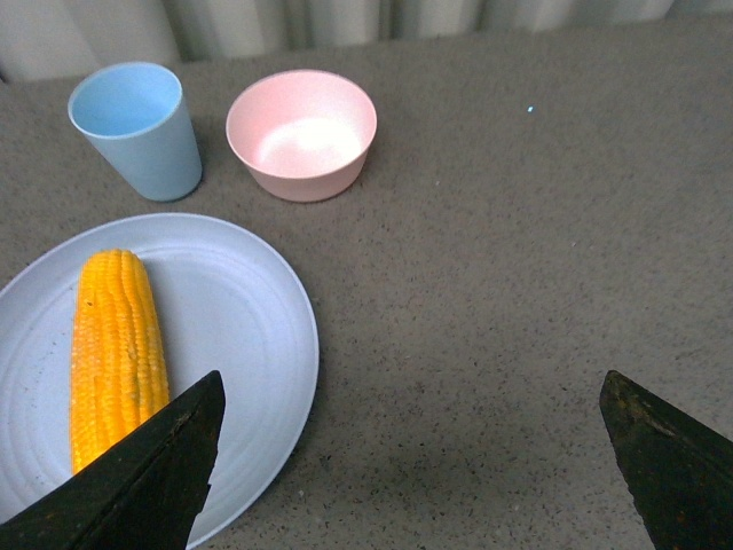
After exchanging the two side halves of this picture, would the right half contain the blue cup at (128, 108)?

yes

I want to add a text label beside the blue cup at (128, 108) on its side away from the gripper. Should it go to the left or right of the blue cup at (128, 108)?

left

